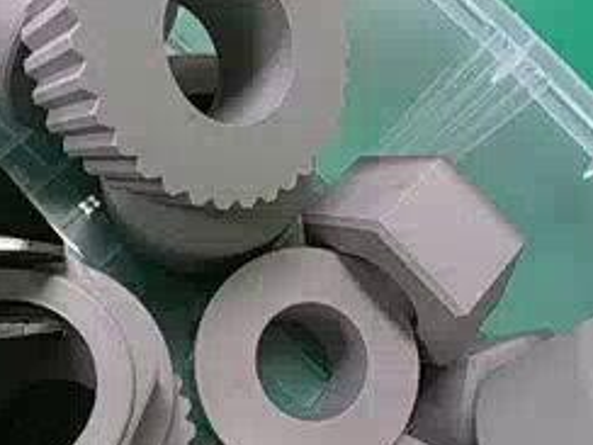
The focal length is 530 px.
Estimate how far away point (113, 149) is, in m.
0.157
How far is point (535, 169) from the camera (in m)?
0.200
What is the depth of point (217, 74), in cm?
23.0
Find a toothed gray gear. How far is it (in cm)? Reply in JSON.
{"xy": [227, 154], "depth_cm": 17.5}
